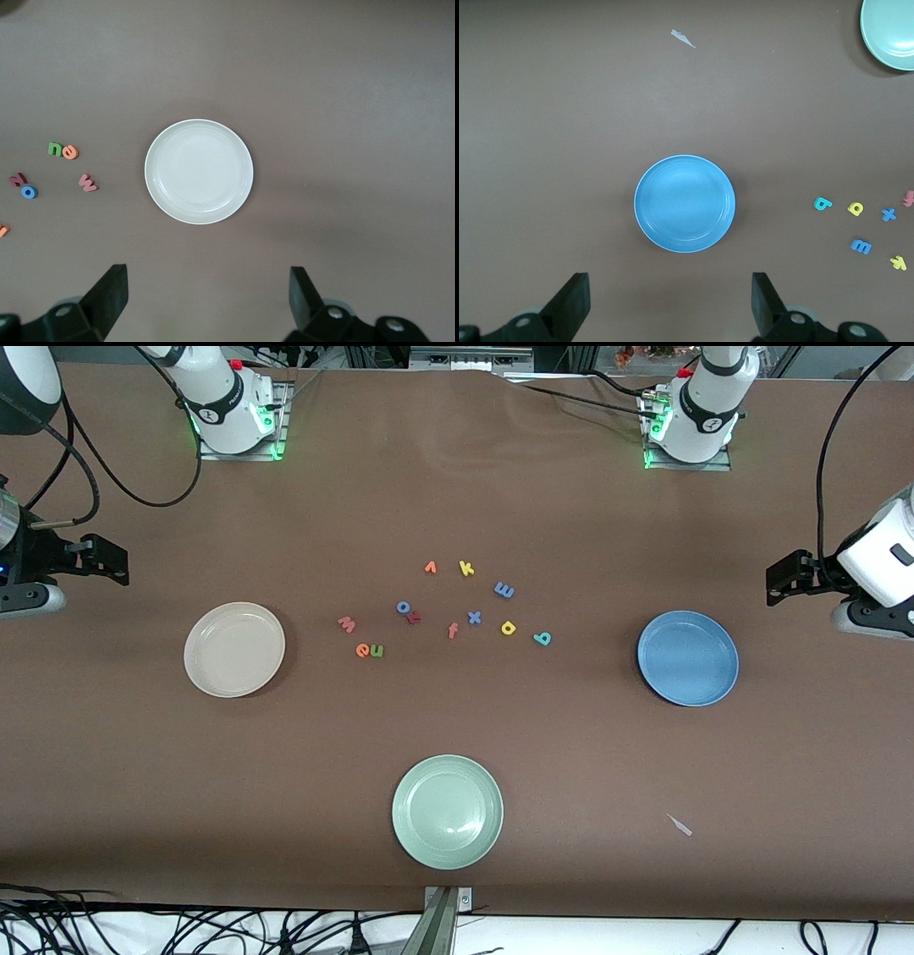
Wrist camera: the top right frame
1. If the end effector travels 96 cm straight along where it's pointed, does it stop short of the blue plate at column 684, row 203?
no
